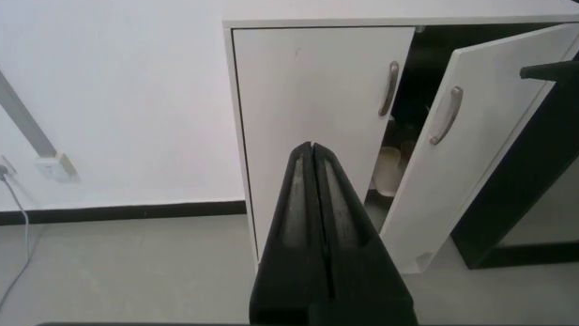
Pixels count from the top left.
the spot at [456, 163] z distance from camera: 549 mm
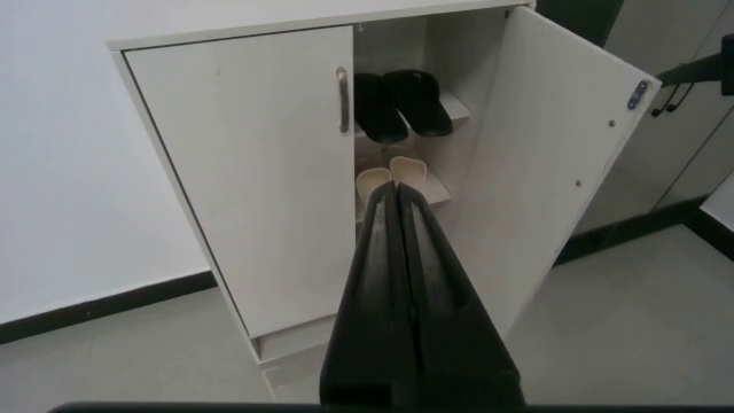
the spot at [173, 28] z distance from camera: 357 mm
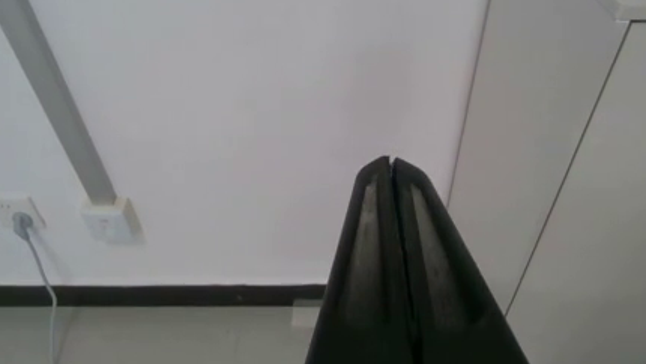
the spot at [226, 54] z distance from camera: 612 mm
